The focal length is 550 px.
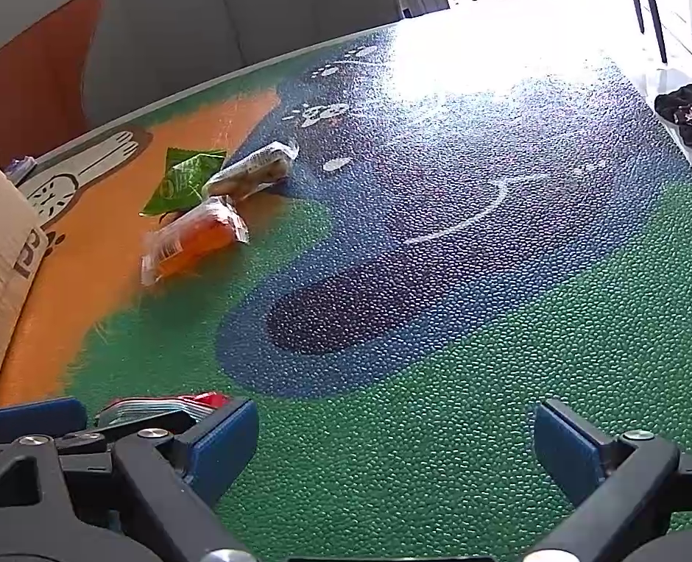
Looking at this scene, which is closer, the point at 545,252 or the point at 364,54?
the point at 545,252

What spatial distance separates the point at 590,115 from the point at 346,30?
42.5 cm

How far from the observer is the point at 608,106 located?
0.898 ft

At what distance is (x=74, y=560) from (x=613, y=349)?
174 mm

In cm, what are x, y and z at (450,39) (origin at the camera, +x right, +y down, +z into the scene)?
(8.2, -19.6, 41.0)

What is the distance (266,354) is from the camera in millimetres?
235

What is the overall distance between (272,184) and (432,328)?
163 mm

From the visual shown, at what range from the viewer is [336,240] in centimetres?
27.3

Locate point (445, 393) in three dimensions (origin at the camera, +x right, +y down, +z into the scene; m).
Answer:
(0.035, 0.040, 0.189)

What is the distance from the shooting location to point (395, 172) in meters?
0.297

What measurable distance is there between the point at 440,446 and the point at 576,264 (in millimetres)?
93

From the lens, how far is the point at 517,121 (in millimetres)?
292

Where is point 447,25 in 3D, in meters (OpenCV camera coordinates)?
(0.084, -0.221, 0.434)

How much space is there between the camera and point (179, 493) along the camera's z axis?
74mm

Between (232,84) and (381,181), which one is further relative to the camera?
(232,84)

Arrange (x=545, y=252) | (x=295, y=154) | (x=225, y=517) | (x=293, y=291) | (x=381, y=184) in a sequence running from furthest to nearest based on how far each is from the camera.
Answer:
(x=295, y=154) > (x=381, y=184) > (x=293, y=291) > (x=545, y=252) > (x=225, y=517)

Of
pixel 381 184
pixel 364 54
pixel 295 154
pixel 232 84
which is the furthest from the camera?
pixel 232 84

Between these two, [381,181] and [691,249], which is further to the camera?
[381,181]

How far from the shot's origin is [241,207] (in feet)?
1.086

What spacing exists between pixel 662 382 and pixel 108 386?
248mm

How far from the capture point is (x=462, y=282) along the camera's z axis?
223 mm

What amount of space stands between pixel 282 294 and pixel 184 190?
0.121 meters

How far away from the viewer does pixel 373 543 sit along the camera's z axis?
159mm
